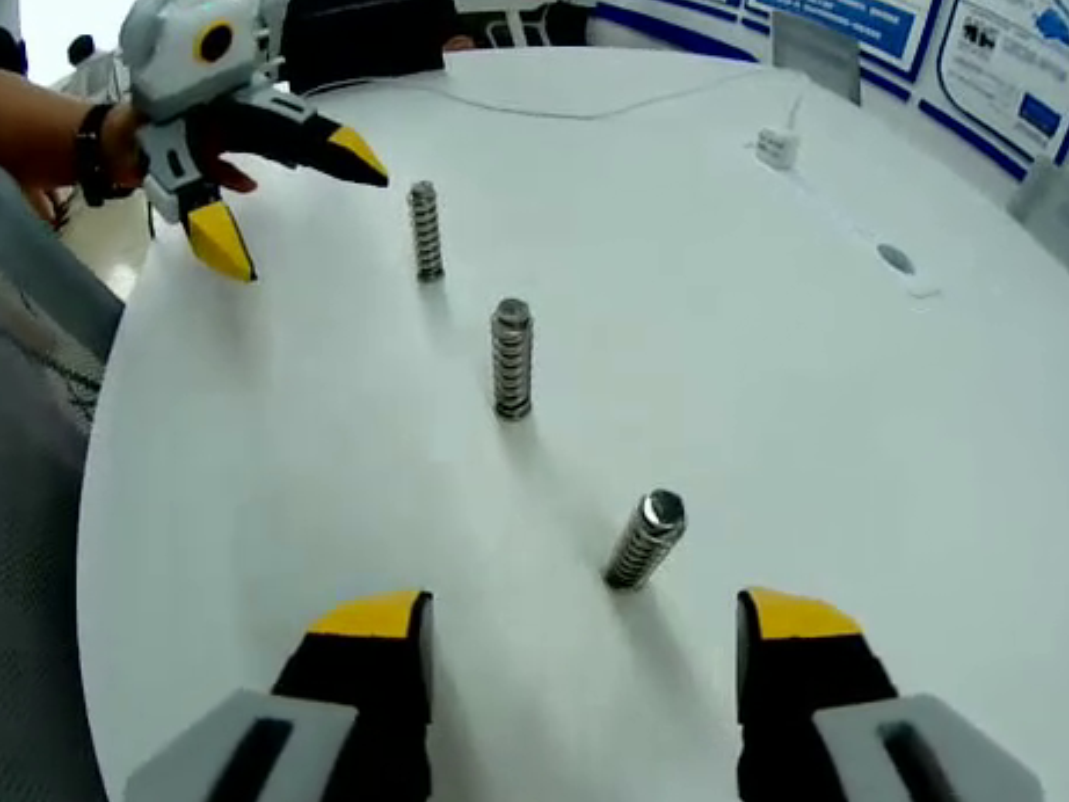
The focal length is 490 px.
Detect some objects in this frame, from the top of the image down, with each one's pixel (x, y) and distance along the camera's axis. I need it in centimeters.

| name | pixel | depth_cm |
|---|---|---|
| gray mesh chair | [534, 24] | 187.4 |
| gray mesh chair | [828, 56] | 125.4 |
| silver metal spring | [420, 195] | 22.5 |
| silver metal spring | [511, 321] | 17.0 |
| silver metal spring | [657, 522] | 12.2 |

